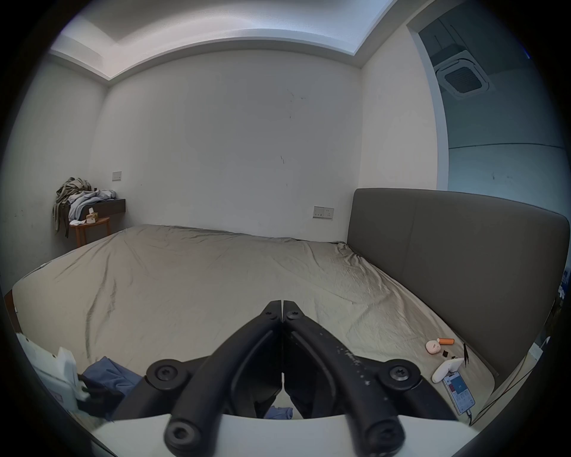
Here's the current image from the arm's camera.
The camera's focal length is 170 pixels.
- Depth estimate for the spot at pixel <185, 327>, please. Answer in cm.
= 37.4
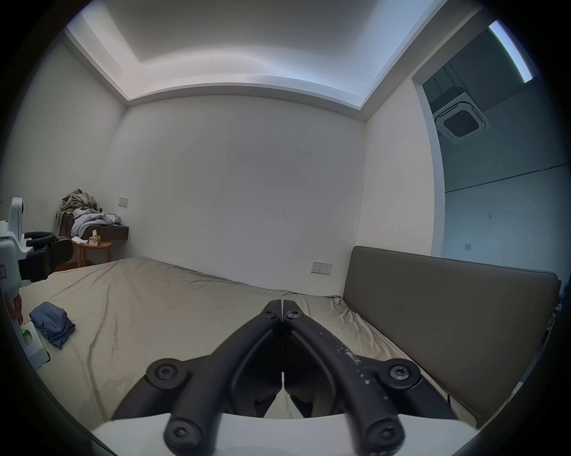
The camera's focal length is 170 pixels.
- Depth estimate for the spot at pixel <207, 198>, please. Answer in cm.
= 137.4
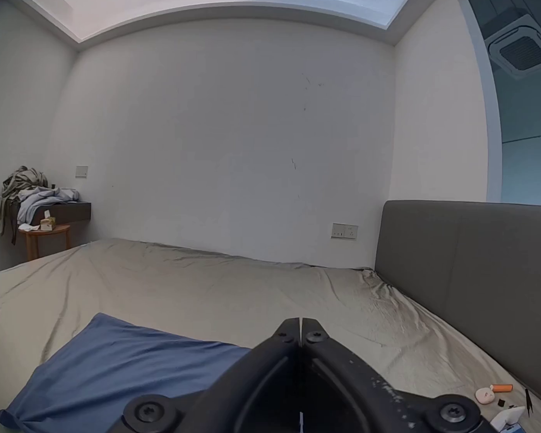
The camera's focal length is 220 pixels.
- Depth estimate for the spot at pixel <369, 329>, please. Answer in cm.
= 64.1
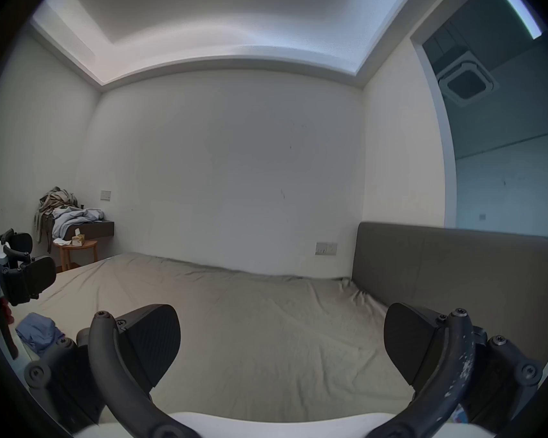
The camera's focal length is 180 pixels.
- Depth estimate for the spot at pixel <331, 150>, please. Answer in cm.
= 140.7
